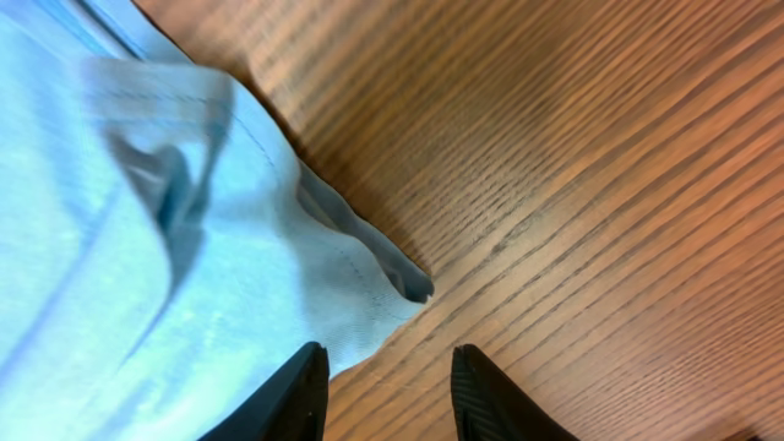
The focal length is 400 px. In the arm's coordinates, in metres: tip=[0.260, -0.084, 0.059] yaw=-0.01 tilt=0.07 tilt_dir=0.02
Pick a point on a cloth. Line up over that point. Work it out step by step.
Cloth: pixel (189, 262)
Going straight down, the gripper lands at: (377, 238)
Offset right in the picture ≈ -0.074 m
Offset up in the picture ≈ -0.011 m
Picture right, in the arm's axes = (cos(yaw), sin(yaw)) = (cos(-0.01), sin(-0.01)) = (1.000, -0.010)
Picture up, in the arm's axes = (-sin(yaw), cos(yaw)) = (0.010, 1.000)
Move = offset right × picture right + offset up × picture up = -0.074 × (1.000, -0.010) + (-0.011) × (0.010, 1.000) = (-0.074, -0.010) m
New position = tip + move = (0.260, -0.084) + (-0.074, -0.010) = (0.186, -0.094) m
Distance to move = √((-0.074)² + (-0.010)²) = 0.075 m
Lined up before the move (within 0.02 m)? 0.075 ≥ 0.02, so no
